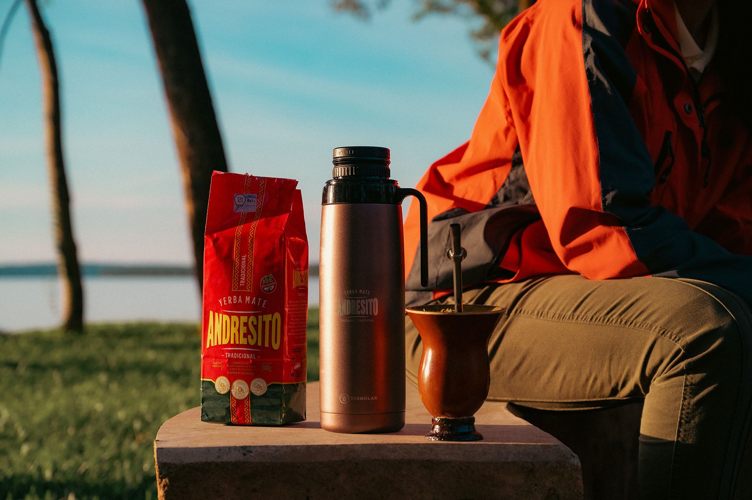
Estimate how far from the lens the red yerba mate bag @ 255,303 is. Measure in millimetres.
1095 millimetres.
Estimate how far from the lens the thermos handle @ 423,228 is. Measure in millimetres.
1095 millimetres.
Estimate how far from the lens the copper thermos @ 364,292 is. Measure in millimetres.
1060 millimetres.
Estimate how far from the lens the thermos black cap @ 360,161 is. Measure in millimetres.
1073 millimetres.
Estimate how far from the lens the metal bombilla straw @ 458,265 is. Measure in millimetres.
1050 millimetres.
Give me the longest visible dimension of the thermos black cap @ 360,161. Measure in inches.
2.3 inches.
